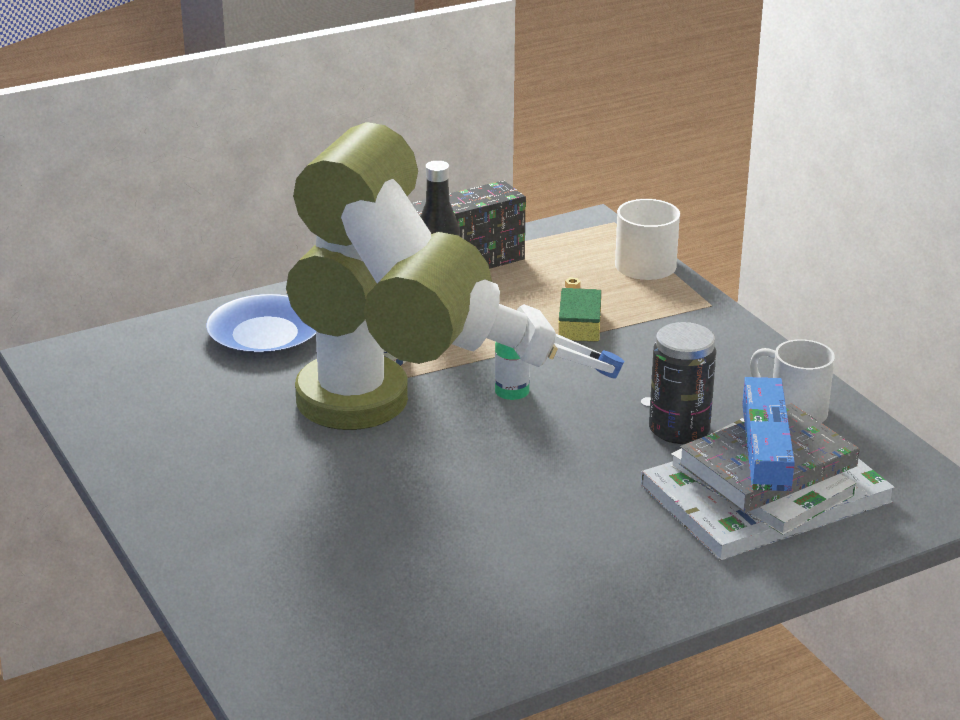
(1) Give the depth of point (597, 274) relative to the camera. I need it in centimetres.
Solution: About 267cm.
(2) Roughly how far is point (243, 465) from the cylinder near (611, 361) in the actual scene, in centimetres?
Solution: About 47cm.
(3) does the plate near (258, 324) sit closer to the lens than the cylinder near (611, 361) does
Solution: No.
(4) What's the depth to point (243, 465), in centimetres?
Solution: About 225cm.
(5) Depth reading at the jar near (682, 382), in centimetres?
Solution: About 224cm.
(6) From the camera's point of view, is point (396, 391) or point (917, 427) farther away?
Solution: Point (917, 427).
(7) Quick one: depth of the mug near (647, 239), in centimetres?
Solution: About 263cm.
